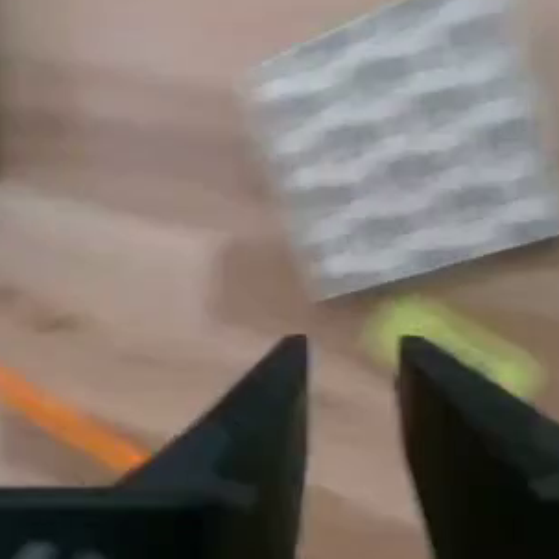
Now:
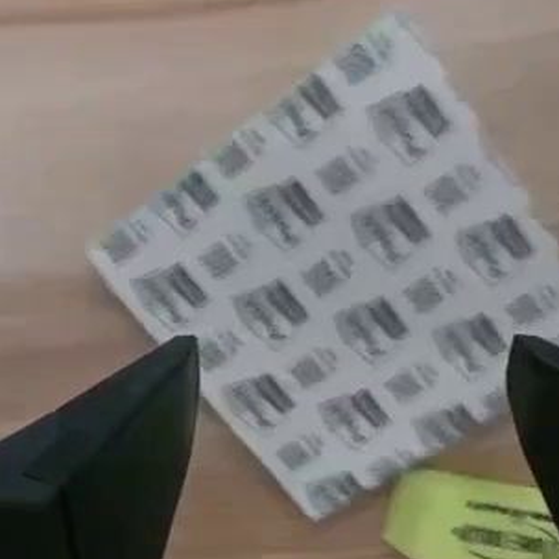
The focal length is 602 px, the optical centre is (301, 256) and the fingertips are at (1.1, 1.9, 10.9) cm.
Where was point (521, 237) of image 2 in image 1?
[526, 137]
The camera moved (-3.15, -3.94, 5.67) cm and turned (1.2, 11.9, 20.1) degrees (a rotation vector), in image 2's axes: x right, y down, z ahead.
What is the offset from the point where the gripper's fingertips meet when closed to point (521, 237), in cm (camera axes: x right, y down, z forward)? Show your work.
In image 1: (526, 137)
Lens distortion: small
With the camera's turn undone = (526, 137) rotated by (-1.2, -11.9, -20.1) degrees = (345, 110)
Shift in x = 345 − 521 = -176 px
Pixels from centre = 345 − 301 = 44 px
Depth = (focal length × move right − pixels from centre × move ahead) ÷ shift = (602 × (-3.15) − 44 × 5.67) ÷ (-176) = (-1896.3 − 249.48) ÷ (-176) = -2145.78 ÷ (-176) = 12.2 cm
Right of the camera = (x − centre x) × depth ÷ focal length = (521 − 301) × 12.2 ÷ 602 = 4.5 cm
Down from the camera = (y − centre y) × depth ÷ focal length = (237 − 256) × 12.2 ÷ 602 = -0.4 cm
From the fingertips = (right, down, depth) − fingertips = (4.5, -0.4, 12.2) − (1.1, 1.9, 10.9) = (3.4, -2.3, 1.3) cm
Between the fingers? no
